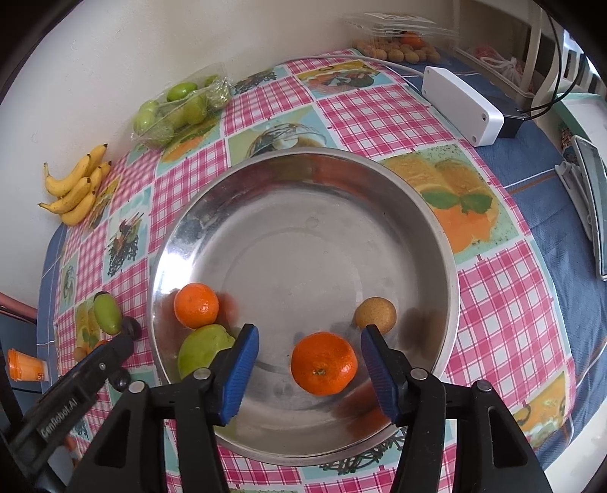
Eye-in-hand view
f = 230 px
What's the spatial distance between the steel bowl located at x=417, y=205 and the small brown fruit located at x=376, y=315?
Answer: about 7.6 centimeters
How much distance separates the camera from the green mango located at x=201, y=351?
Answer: about 14.2 centimeters
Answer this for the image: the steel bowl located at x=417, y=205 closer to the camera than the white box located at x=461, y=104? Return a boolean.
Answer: true
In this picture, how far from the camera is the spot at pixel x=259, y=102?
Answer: about 26.6 centimeters
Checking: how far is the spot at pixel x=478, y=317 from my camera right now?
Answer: about 13.3 centimeters
